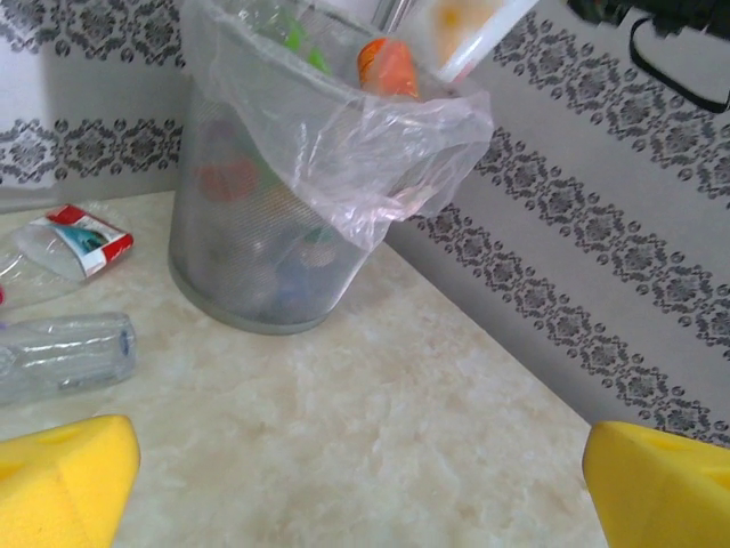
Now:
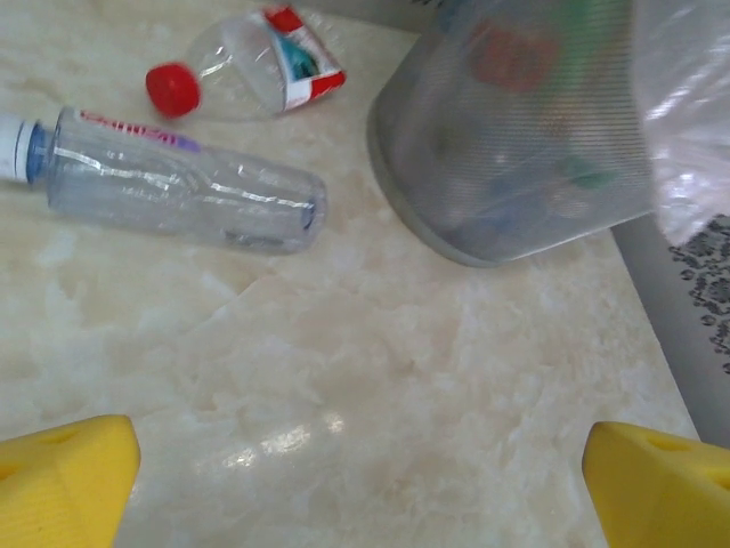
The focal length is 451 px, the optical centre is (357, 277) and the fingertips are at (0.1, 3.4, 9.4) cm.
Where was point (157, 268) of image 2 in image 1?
out of view
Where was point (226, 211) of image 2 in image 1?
[50, 367]
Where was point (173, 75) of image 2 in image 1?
out of view
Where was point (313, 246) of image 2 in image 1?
[144, 368]
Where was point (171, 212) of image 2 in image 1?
[2, 387]
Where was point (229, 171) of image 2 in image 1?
[40, 334]
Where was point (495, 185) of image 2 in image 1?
[263, 264]
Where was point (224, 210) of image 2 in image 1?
[48, 366]
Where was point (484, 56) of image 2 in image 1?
[206, 187]
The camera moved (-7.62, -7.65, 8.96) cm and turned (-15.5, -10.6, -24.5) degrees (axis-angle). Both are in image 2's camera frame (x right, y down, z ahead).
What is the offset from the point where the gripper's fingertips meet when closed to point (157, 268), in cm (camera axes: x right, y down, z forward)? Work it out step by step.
Match in image 1: out of view, so can't triangulate
Estimated depth ~ 27.6 cm
Right of the camera = (x - centre x) * depth / focal length = (157 - 357) * 27.6 / 451 = -12.2 cm
Down from the camera = (y - centre y) * depth / focal length = (268 - 277) * 27.6 / 451 = -0.6 cm
Offset = (right, down, depth) - fingertips = (-12.2, -0.6, 27.6) - (0.1, 3.4, 9.4) = (-12.3, -4.0, 18.2) cm
Between the fingers? no
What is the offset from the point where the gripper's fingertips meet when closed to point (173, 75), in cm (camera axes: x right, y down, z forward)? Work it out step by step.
Match in image 1: out of view, so can't triangulate
Estimated depth ~ 27.7 cm
Right of the camera = (x - centre x) * depth / focal length = (173 - 357) * 27.7 / 451 = -11.3 cm
Down from the camera = (y - centre y) * depth / focal length = (75 - 277) * 27.7 / 451 = -12.4 cm
Offset = (right, down, depth) - fingertips = (-11.3, -12.4, 27.7) - (0.1, 3.4, 9.4) = (-11.4, -15.8, 18.3) cm
Between the fingers? no
